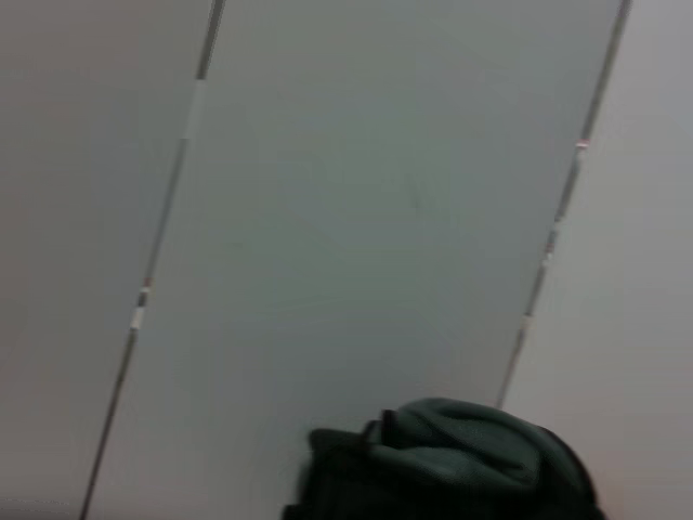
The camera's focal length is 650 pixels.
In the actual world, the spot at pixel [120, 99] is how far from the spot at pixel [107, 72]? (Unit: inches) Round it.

About 1 in.

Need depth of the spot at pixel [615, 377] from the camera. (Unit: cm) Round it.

About 57 cm.

